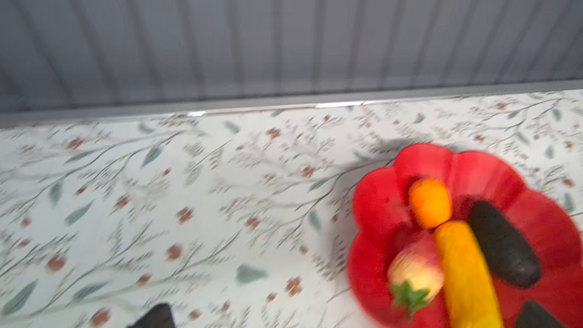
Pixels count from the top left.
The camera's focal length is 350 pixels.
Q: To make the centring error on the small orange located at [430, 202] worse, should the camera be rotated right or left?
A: Left.
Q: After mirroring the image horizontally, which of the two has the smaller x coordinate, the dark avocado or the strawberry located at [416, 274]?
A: The dark avocado.
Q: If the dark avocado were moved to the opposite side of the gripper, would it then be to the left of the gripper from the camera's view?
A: Yes.
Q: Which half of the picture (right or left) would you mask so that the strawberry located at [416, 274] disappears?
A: Right.
